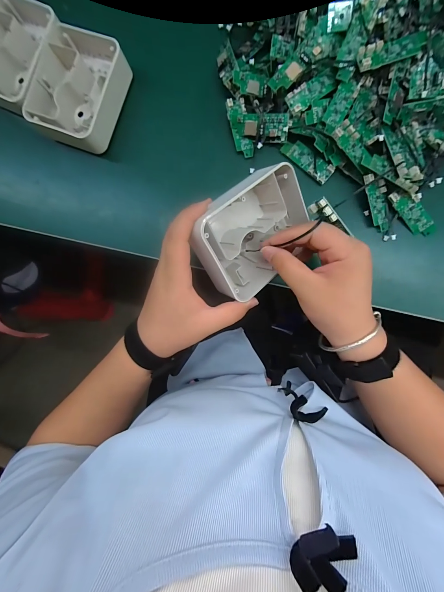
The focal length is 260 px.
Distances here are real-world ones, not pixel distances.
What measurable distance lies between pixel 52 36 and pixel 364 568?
1.940ft

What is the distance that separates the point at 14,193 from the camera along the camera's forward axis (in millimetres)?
375

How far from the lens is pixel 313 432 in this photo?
223mm

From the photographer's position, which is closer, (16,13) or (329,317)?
(329,317)

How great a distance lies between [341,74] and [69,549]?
1.570 feet

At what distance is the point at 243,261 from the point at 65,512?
25.9 cm

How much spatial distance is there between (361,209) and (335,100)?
0.128m

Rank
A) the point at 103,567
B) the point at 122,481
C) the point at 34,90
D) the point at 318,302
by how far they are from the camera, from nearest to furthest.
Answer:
1. the point at 103,567
2. the point at 122,481
3. the point at 318,302
4. the point at 34,90

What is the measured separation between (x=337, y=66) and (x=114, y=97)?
0.894 ft

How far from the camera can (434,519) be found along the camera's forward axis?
0.591 ft

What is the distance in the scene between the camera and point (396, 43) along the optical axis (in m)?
0.270

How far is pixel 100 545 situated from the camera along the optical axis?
5.95 inches

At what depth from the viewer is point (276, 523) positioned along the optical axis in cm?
16.7

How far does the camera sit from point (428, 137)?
0.303 m

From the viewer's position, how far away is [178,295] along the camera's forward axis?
24.2cm

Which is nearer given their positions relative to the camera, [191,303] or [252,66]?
[191,303]

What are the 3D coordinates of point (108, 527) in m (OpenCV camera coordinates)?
(-0.071, 0.144, 0.159)

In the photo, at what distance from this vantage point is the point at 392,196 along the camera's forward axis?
302 mm

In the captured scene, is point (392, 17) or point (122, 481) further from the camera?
point (392, 17)

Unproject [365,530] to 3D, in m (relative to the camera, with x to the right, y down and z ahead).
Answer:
(0.091, 0.150, 0.163)

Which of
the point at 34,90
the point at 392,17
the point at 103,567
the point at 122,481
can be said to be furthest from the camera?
the point at 34,90

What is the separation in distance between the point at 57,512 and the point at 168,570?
0.087 metres

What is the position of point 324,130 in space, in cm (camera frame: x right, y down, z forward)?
(12.1, -19.6, 30.1)
